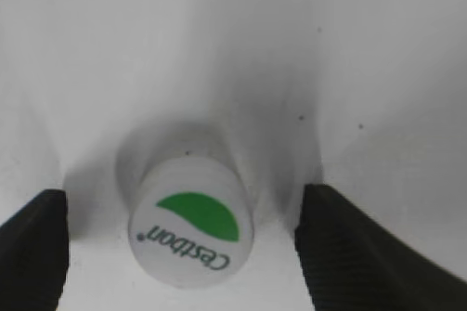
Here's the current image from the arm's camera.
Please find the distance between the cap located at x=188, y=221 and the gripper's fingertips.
2.7 centimeters.
